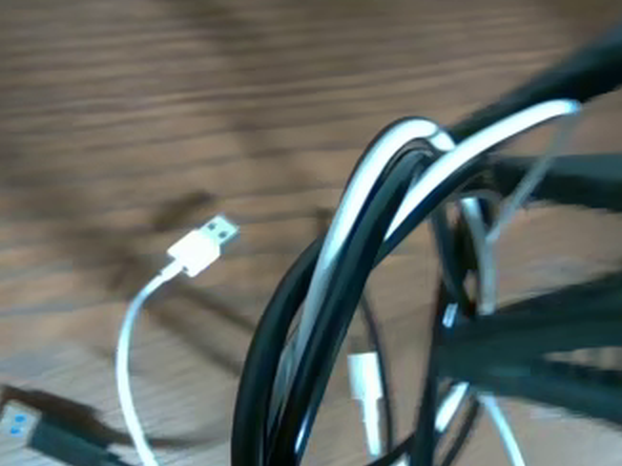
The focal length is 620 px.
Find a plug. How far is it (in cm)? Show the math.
Location: (193, 253)
Edge pixels: (176, 266), (232, 224)
Span in pixels = √((232 − 176)² + (266 − 224)²) = 70 px
Physical span ≈ 3.0 cm
Distance from the camera = focal length × physical span / span in pixels = 620 × 3.0 / 70 = 26.6 cm
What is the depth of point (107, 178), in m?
0.245
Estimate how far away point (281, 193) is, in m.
0.275
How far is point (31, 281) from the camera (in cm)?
23.2
